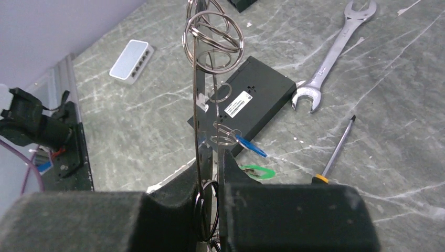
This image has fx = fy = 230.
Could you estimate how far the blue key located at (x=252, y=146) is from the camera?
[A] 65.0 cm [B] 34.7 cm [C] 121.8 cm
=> B
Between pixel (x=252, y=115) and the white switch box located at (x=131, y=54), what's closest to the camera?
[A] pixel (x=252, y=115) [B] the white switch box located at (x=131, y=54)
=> A
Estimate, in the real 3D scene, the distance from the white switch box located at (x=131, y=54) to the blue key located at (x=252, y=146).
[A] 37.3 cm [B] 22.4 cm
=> A
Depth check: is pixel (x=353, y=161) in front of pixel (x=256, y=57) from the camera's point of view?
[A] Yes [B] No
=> A
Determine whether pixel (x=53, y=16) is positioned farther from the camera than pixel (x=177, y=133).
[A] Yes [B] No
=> A
